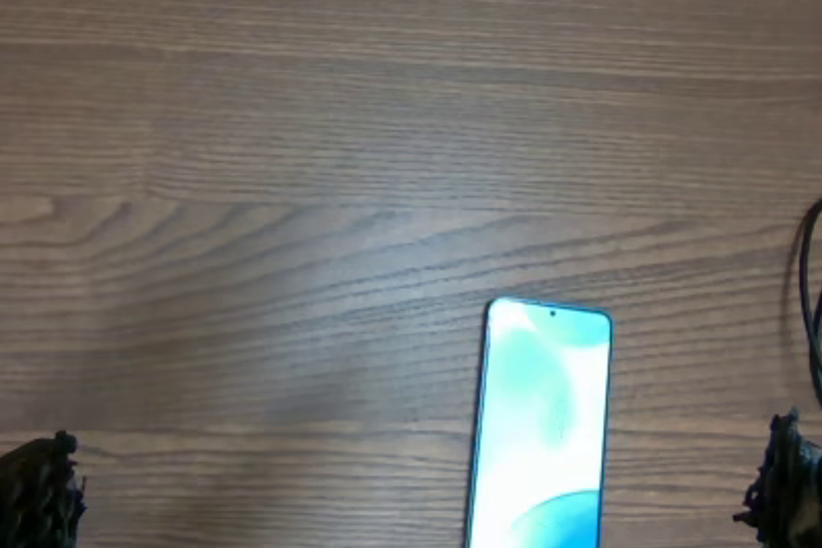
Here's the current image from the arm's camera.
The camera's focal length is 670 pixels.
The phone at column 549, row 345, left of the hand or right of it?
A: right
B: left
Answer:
A
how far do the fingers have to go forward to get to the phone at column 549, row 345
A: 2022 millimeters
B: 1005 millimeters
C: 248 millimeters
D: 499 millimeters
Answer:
C
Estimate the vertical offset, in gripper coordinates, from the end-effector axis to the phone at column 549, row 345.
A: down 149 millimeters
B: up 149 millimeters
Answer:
A
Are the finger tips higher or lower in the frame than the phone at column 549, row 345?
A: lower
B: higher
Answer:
A
